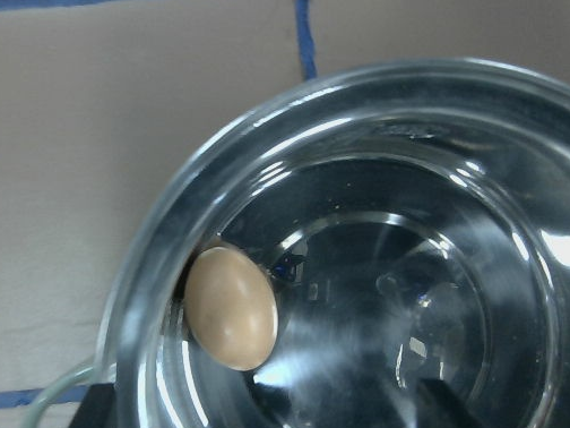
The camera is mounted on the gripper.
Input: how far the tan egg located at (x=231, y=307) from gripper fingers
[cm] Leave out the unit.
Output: 9.3
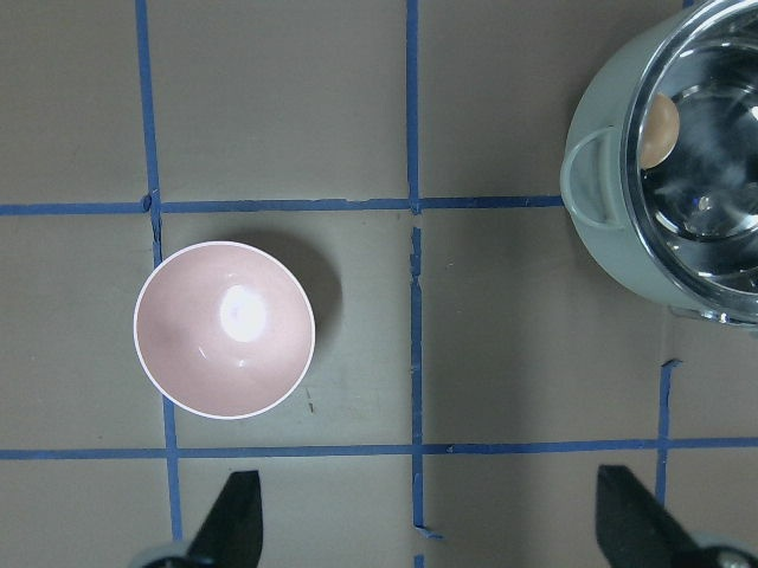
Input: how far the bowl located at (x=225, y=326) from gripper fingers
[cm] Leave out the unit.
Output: 38.5
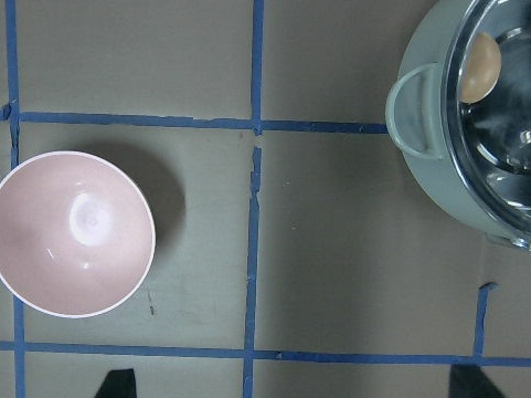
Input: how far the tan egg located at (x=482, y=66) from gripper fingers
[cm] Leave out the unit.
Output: 35.7
